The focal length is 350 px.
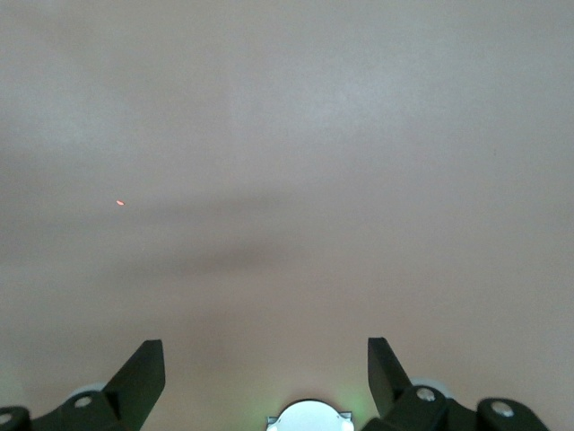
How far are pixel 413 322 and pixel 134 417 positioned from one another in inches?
26.54

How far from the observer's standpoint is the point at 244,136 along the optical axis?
628 mm

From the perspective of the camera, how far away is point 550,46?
58.1cm

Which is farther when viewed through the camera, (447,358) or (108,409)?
(447,358)

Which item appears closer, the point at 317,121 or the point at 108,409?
the point at 108,409

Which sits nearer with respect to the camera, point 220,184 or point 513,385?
point 220,184

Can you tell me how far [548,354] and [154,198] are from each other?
856 millimetres

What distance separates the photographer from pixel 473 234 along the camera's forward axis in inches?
25.95

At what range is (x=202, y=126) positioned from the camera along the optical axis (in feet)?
2.051

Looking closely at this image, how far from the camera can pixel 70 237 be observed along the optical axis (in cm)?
67.9

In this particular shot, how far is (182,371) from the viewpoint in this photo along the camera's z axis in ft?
2.437

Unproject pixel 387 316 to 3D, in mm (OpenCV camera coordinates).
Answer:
(198, 202, 702)

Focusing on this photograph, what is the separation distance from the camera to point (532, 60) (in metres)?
0.587

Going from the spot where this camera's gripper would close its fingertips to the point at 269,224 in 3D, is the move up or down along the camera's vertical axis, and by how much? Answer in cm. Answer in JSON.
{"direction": "up", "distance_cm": 4.4}

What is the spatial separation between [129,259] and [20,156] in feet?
0.906

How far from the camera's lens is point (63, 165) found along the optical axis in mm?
647

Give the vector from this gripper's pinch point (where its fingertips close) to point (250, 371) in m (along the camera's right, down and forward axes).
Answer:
(-0.072, 0.270, 0.575)

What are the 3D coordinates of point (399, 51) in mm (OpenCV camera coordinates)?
(188, -282, 589)

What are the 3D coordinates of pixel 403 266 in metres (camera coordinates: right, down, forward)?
(0.222, 0.096, 0.677)

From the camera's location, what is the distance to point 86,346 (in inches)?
28.90

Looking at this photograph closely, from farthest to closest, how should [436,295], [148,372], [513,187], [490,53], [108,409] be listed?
1. [436,295]
2. [513,187]
3. [490,53]
4. [148,372]
5. [108,409]

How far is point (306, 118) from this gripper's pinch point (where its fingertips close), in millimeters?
513

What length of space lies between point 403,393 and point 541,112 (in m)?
0.685

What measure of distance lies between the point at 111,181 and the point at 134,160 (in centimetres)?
6.2

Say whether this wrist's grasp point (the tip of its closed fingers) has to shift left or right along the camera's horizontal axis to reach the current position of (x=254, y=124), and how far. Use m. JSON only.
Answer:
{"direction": "left", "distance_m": 0.052}

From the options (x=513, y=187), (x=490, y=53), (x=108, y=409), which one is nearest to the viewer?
(x=108, y=409)

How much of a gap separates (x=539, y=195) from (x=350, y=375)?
0.515 meters
